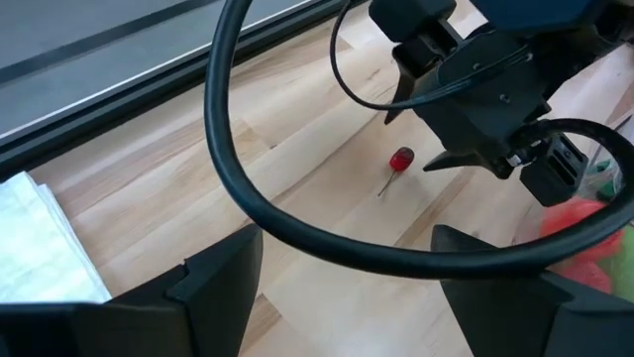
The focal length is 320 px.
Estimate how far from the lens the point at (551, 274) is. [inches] 2.8 in
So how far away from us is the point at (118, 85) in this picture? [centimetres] 27.1 cm
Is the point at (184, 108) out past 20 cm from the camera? yes
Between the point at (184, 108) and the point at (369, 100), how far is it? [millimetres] 181 mm
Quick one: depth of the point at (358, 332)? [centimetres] 23.0 cm
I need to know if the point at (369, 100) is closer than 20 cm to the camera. no
